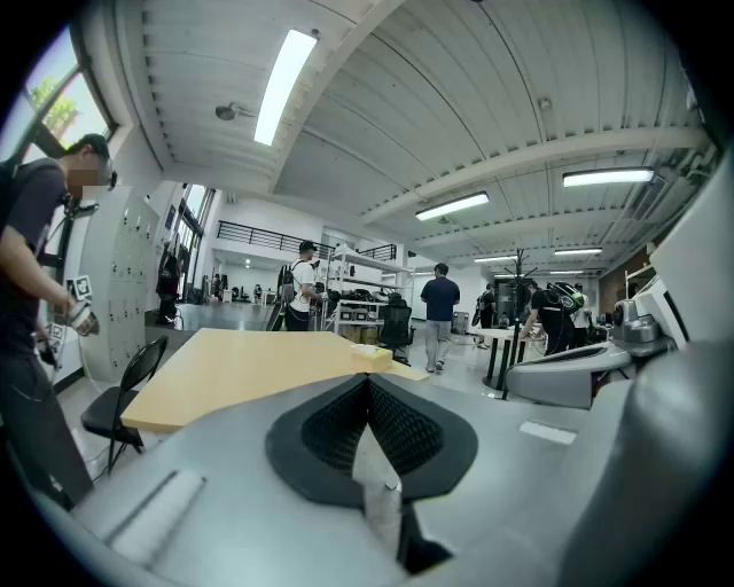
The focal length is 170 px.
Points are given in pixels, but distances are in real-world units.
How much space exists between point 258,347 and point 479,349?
495.8cm

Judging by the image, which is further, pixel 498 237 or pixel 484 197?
pixel 498 237

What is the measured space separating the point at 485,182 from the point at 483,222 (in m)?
1.471

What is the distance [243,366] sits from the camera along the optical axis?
564mm

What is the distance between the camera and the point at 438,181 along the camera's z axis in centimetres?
221.7

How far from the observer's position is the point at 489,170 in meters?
1.651

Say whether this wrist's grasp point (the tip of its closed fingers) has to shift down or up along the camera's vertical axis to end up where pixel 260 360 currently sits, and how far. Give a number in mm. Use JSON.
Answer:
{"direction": "down", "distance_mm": 247}

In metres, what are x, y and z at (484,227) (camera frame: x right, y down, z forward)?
(2.693, -1.507, 3.437)

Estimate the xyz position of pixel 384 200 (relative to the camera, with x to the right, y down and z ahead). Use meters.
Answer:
(0.308, -1.735, 3.009)

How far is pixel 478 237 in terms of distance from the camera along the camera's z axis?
4062mm

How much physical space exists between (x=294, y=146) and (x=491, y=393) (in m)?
4.103

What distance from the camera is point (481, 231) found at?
351.9 cm

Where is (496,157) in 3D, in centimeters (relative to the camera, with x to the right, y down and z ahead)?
(160.3, -169.8, 154.4)

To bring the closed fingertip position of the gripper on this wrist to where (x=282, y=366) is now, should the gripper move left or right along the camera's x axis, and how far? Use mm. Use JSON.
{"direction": "left", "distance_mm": 366}

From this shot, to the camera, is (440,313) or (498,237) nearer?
(440,313)

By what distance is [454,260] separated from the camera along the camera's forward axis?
5.476m

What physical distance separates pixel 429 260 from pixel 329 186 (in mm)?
3796

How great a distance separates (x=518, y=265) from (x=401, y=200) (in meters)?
2.116

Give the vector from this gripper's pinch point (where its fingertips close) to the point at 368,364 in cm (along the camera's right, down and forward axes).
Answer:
(-0.6, 23.6, 55.7)

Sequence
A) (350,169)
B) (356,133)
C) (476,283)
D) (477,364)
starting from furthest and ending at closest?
(476,283), (477,364), (350,169), (356,133)

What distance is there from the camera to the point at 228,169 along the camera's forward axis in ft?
6.479

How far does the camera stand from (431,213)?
2650mm

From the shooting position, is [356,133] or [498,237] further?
[498,237]

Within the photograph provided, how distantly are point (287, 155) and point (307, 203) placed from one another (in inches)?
52.88

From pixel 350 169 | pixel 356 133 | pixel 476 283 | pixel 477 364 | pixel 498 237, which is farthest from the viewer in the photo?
pixel 476 283

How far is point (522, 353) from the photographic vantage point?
6.615 ft

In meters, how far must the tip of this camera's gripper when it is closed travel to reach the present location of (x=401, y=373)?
0.679
